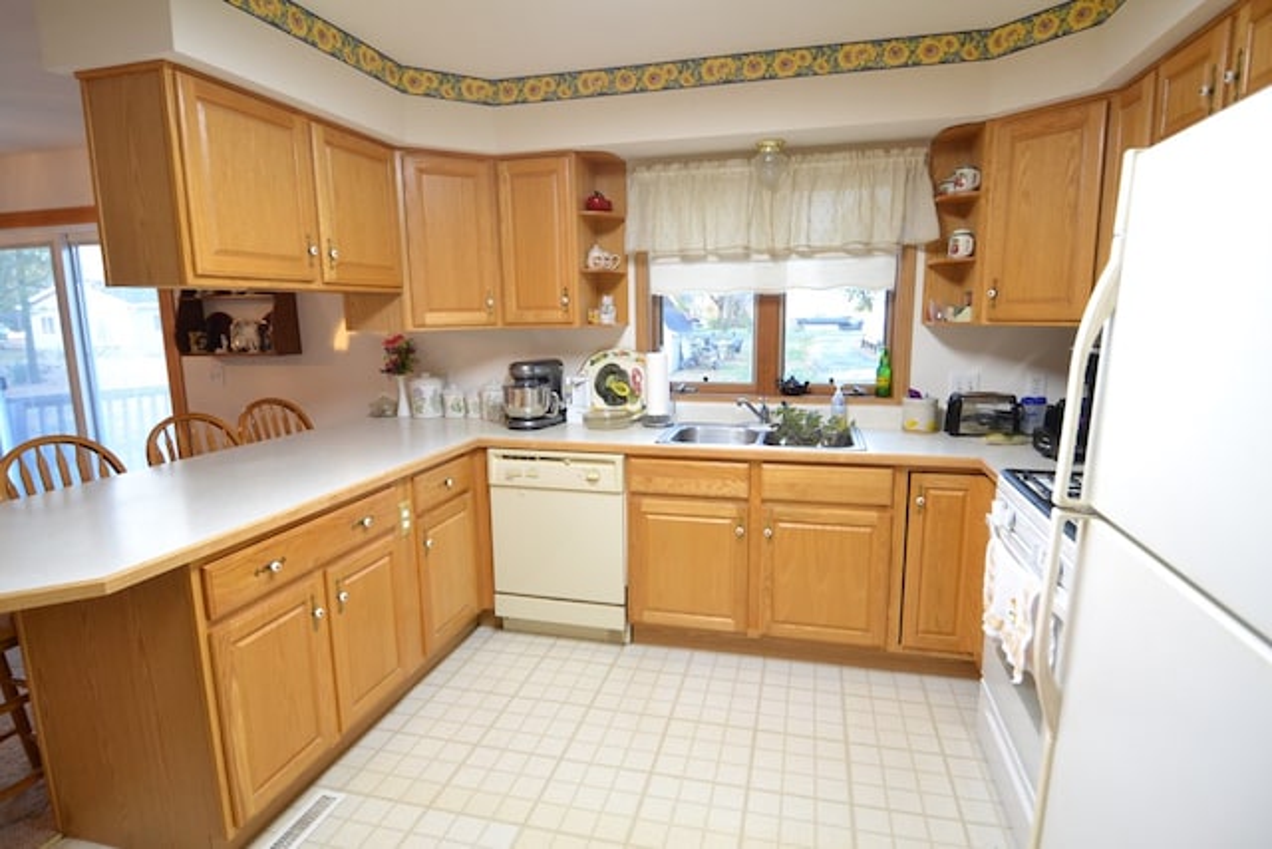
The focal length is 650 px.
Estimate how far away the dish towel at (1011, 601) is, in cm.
166.2
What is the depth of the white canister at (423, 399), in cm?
323.4
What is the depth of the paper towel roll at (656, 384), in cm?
294.9
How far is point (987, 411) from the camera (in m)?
2.61
